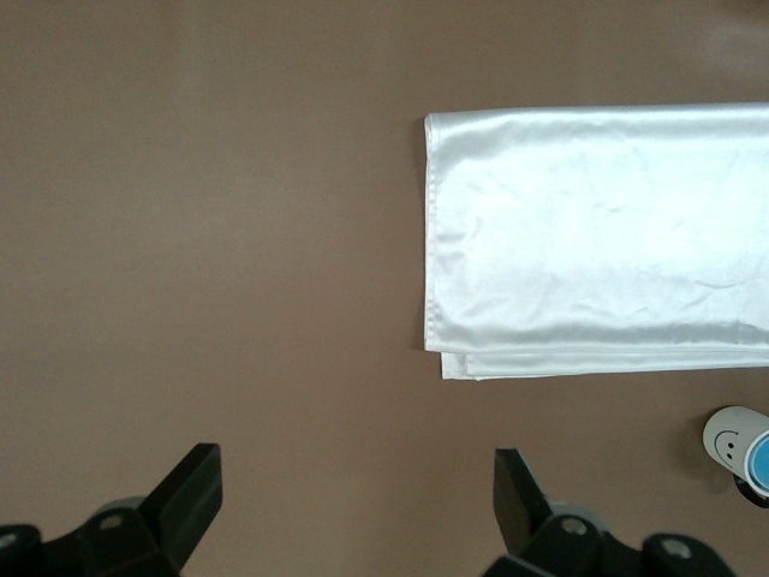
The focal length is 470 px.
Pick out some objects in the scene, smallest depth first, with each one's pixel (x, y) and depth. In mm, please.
1. white smiley mug: [737, 438], 601 mm
2. white folded cloth: [560, 241], 624 mm

